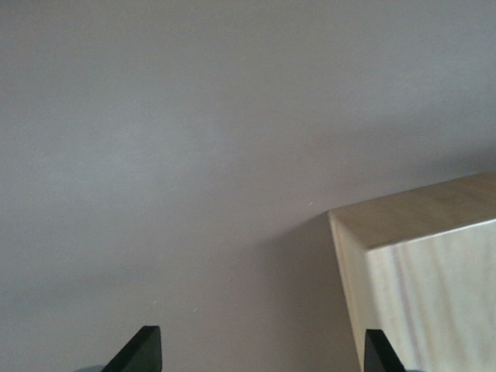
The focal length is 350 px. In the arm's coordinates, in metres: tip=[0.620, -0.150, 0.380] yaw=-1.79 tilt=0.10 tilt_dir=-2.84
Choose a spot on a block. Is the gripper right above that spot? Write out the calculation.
Block: pixel (454, 266)
Going straight down, the gripper lands at: (266, 216)
Gap right in the picture ≈ 0.191 m
Gap up in the picture ≈ -0.022 m
Picture right, in the arm's axes = (cos(yaw), sin(yaw)) = (cos(-1.79), sin(-1.79)) = (-0.217, -0.976)
Picture up, in the arm's axes = (-sin(yaw), cos(yaw)) = (0.976, -0.217)
Move = gap right × picture right + gap up × picture up = 0.191 × (-0.217, -0.976) + (-0.022) × (0.976, -0.217) = (-0.063, -0.182) m
New position = tip + move = (0.620, -0.150) + (-0.063, -0.182) = (0.557, -0.332) m
Length of the move = √((-0.063)² + (-0.182)²) = 0.193 m
Lined up (within 0.02 m)? 0.193 ≥ 0.02, so no
